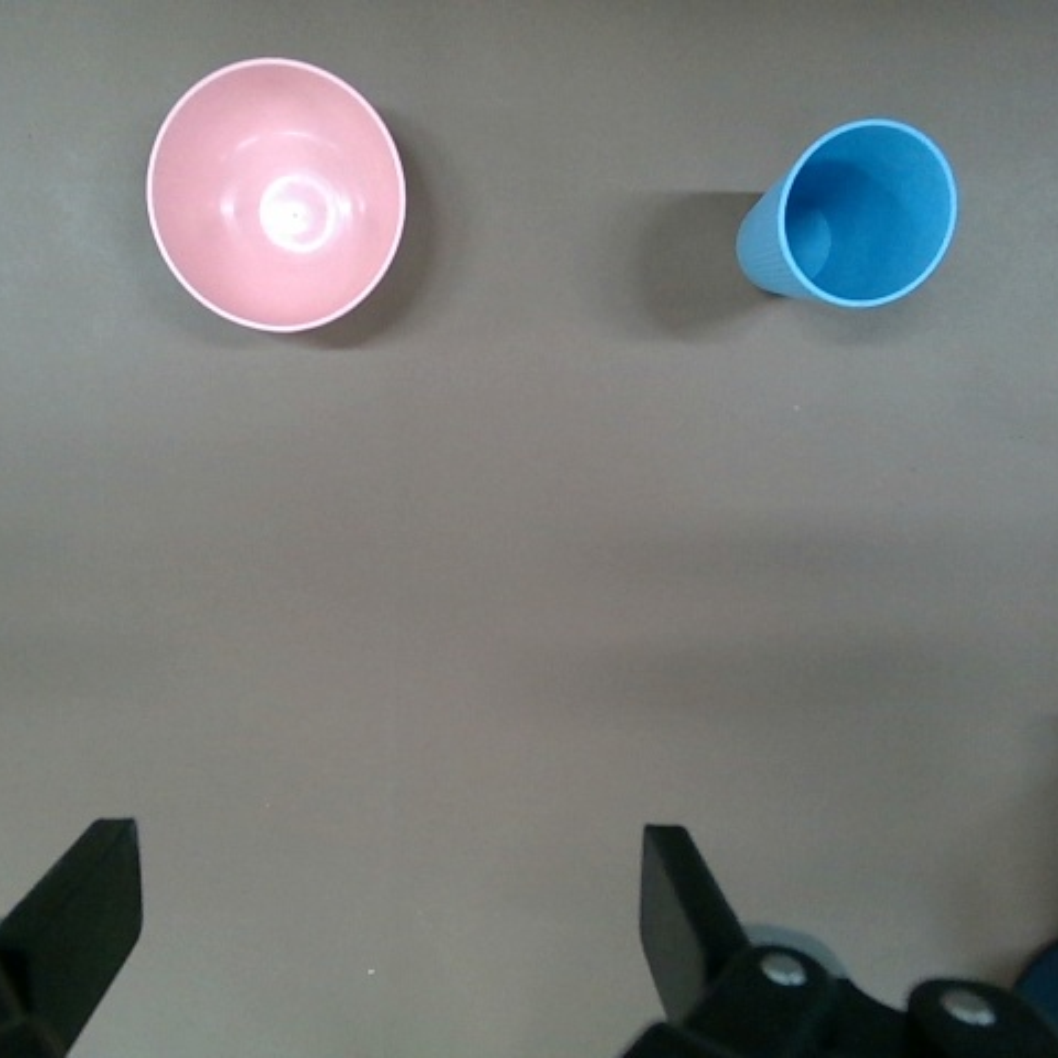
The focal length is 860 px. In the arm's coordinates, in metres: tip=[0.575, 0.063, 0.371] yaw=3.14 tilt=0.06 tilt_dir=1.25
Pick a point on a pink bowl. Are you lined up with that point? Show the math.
Pink bowl: at (276, 181)
Where the gripper would land: (443, 524)
Error right in the picture ~ -0.090 m
Error up in the picture ~ 0.201 m
Picture right, in the arm's axes = (cos(yaw), sin(yaw)) = (cos(3.14), sin(3.14)) = (-1.000, 0.002)
Picture up, in the arm's axes = (-sin(yaw), cos(yaw)) = (-0.002, -1.000)
Move = error right * picture right + error up * picture up = -0.090 * (-1.000, 0.002) + 0.201 * (-0.002, -1.000) = (0.090, -0.201) m
Target = tip + move = (0.575, 0.063) + (0.090, -0.201) = (0.665, -0.138) m
Length of the move = sqrt(0.090**2 + (-0.201)**2) = 0.220 m
Lined up (within 0.02 m)? 0.220 >= 0.02, so no
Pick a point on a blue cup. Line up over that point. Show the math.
Blue cup: at (854, 230)
Where the gripper would land: (443, 524)
Error right in the picture ~ 0.232 m
Error up in the picture ~ 0.167 m
Picture right, in the arm's axes = (cos(yaw), sin(yaw)) = (cos(3.14), sin(3.14)) = (-1.000, 0.002)
Picture up, in the arm's axes = (-sin(yaw), cos(yaw)) = (-0.002, -1.000)
Move = error right * picture right + error up * picture up = 0.232 * (-1.000, 0.002) + 0.167 * (-0.002, -1.000) = (-0.232, -0.167) m
Target = tip + move = (0.575, 0.063) + (-0.232, -0.167) = (0.343, -0.104) m
Length of the move = sqrt((-0.232)**2 + (-0.167)**2) = 0.286 m
Lined up to begin with (within 0.02 m)? 0.286 >= 0.02, so no
